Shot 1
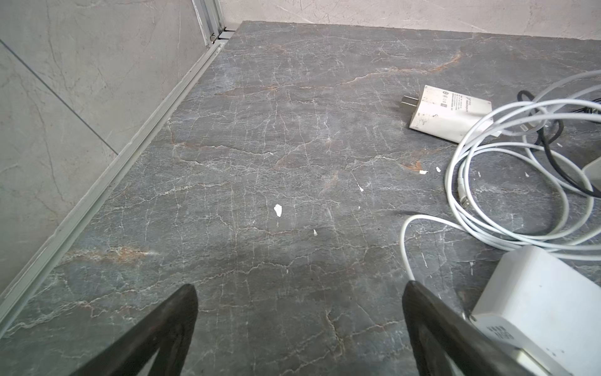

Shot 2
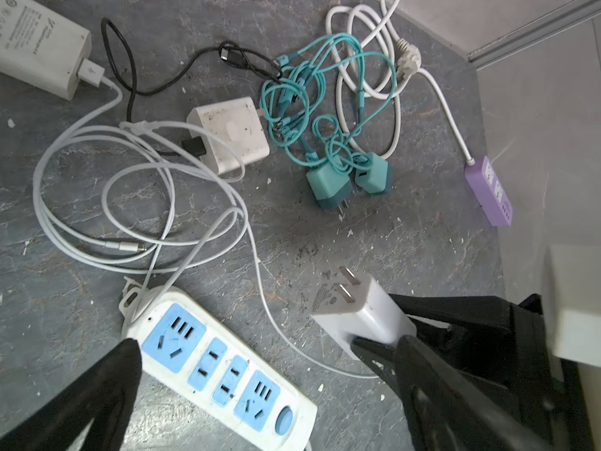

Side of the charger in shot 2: left.
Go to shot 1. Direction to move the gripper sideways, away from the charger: left.
